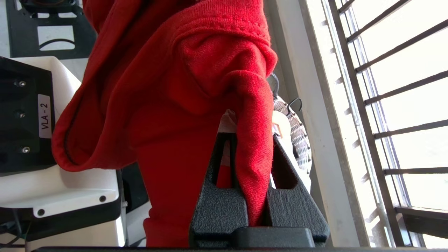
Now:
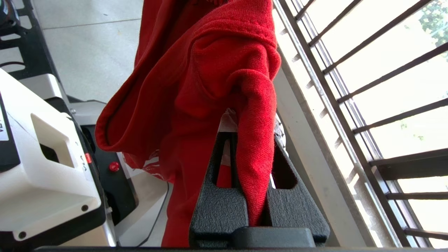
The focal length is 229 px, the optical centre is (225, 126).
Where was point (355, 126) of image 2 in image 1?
[388, 166]
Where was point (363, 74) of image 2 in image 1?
[409, 113]
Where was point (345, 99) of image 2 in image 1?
[382, 136]
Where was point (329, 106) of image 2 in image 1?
[363, 139]
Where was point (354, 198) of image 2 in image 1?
[369, 241]
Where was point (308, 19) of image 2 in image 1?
[360, 43]
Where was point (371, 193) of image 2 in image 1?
[389, 239]
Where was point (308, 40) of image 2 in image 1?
[355, 65]
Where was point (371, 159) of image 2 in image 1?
[398, 204]
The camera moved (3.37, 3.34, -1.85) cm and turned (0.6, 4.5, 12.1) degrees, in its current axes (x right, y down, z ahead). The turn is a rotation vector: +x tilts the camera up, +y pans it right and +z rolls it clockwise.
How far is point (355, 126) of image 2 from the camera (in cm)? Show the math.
Match in image 1: (388, 166)
Lens distortion: small
Corrected for the turn = (388, 166) rotated by (-0.6, -4.5, -12.1) degrees = (367, 135)
Parallax in x = 367 - 355 = 12 px
Pixels from centre = 367 - 225 = 142 px
Depth = (focal length · move right - pixels from centre · move ahead) / parallax = (229 · 3.37 - 142 · (-1.85)) / 12 = (771.73 - (-262.7)) / 12 = 1034.43 / 12 = 86.2 cm
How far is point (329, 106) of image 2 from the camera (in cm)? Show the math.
Match in image 1: (363, 139)
Lens distortion: small
Corrected for the turn = (363, 139) rotated by (-0.6, -4.5, -12.1) degrees = (340, 115)
Parallax in x = 340 - 329 = 11 px
Pixels from centre = 340 - 225 = 115 px
Depth = (focal length · move right - pixels from centre · move ahead) / parallax = (229 · 3.37 - 115 · (-1.85)) / 11 = (771.73 - (-212.75)) / 11 = 984.48 / 11 = 89.5 cm
